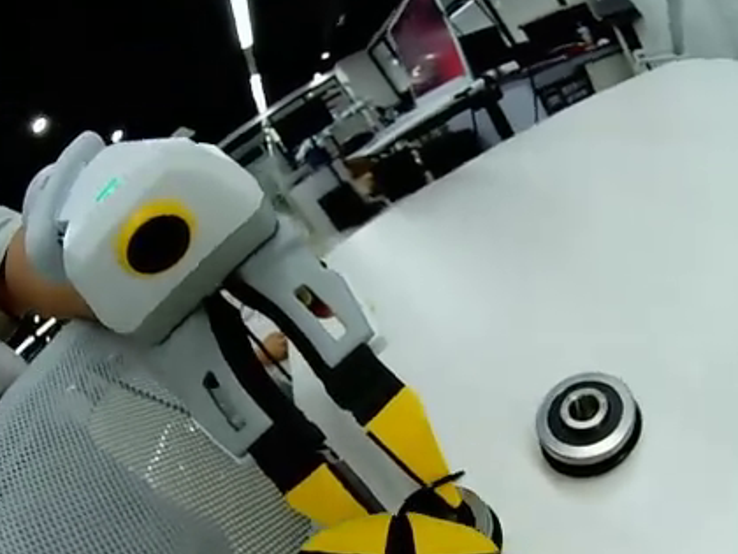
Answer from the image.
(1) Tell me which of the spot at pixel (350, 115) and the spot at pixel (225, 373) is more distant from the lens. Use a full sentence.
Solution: Between the spot at pixel (225, 373) and the spot at pixel (350, 115), the one that lies farther from the camera is the spot at pixel (350, 115).
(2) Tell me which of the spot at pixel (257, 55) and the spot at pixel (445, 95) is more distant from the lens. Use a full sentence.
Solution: Between the spot at pixel (445, 95) and the spot at pixel (257, 55), the one that lies farther from the camera is the spot at pixel (257, 55).
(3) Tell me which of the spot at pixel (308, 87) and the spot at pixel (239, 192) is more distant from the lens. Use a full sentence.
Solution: Between the spot at pixel (239, 192) and the spot at pixel (308, 87), the one that lies farther from the camera is the spot at pixel (308, 87).
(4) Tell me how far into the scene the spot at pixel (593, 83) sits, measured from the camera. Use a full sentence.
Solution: The distance between the lens and the spot at pixel (593, 83) is 1.62 meters.
